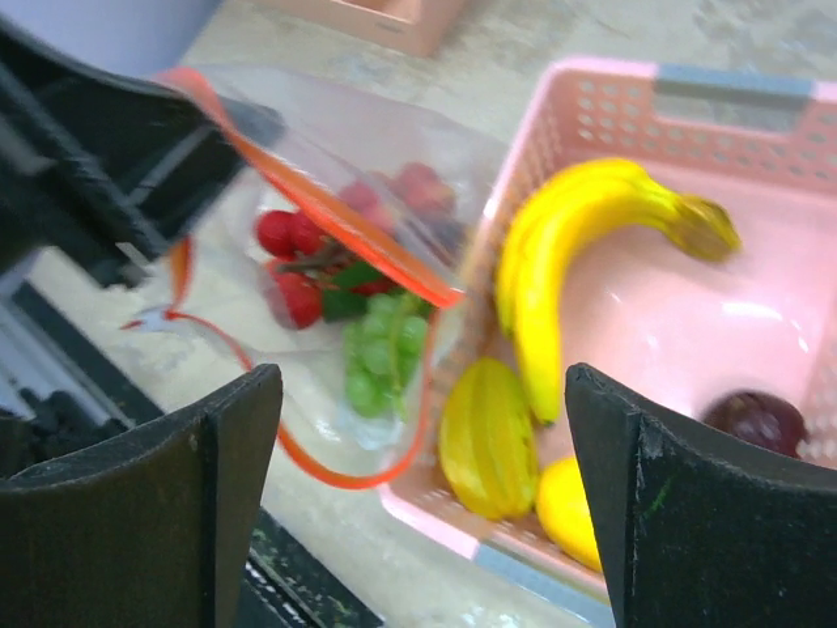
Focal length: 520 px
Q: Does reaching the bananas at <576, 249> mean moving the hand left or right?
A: right
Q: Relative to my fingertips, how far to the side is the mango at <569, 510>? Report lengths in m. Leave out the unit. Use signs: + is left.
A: -0.078
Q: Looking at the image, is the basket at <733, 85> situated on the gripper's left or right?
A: right
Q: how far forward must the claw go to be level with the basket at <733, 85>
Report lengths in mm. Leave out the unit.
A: 195
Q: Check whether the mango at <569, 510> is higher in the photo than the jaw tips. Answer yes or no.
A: no
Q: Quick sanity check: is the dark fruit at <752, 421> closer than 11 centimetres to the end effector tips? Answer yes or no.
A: no
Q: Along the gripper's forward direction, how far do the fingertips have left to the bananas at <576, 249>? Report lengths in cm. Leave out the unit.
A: 14.8
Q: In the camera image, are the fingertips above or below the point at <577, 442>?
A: above
